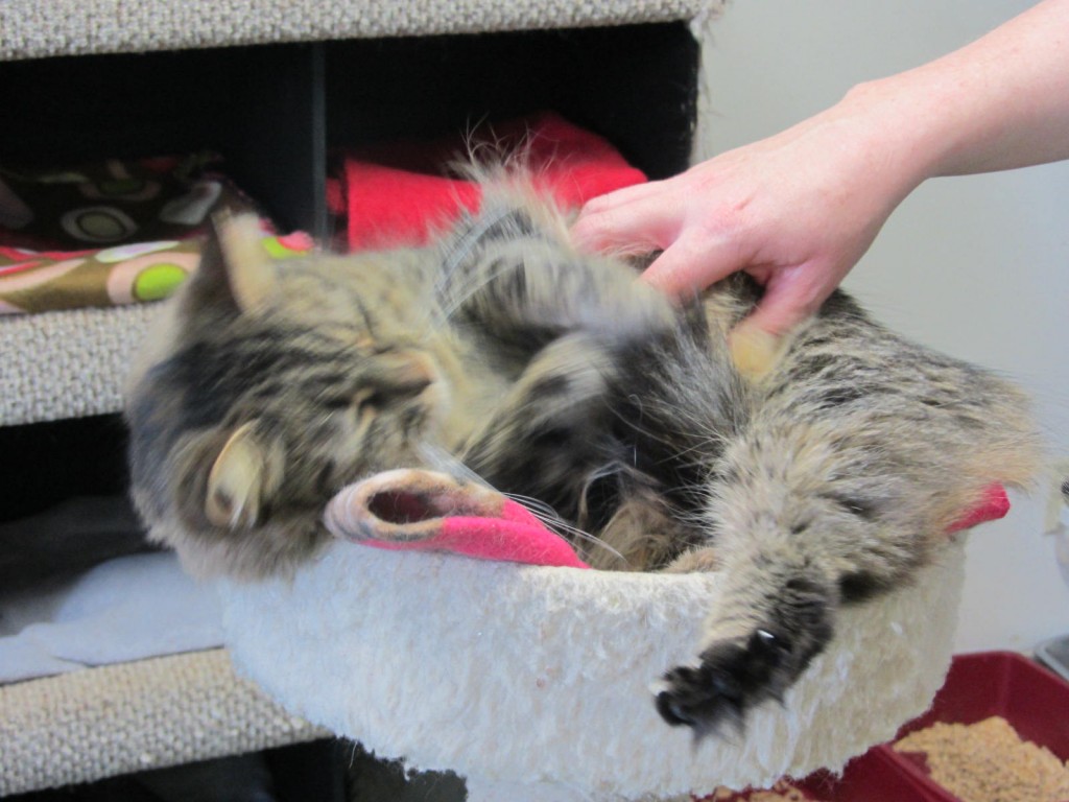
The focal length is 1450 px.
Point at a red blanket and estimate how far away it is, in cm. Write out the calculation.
Position in the image: (440, 193)
Edge pixels: (330, 205), (617, 150)
Size in the image = √((617 - 330)² + (205 - 150)²) = 292 px
Actual size ≈ 21.2 cm
Distance from the camera = focal length · actual size / size in the image = 1450 · 21.2 / 292 = 105.3 cm
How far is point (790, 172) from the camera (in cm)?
73.4
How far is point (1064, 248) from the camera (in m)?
1.304
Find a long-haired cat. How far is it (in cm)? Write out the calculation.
Position in the image: (570, 425)
Edge pixels: (140, 360), (1025, 482)
Size in the image = √((1025 - 140)² + (482 - 360)²) = 893 px
Actual size ≈ 41.7 cm
Distance from the camera = focal length · actual size / size in the image = 1450 · 41.7 / 893 = 67.7 cm
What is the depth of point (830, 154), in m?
0.739
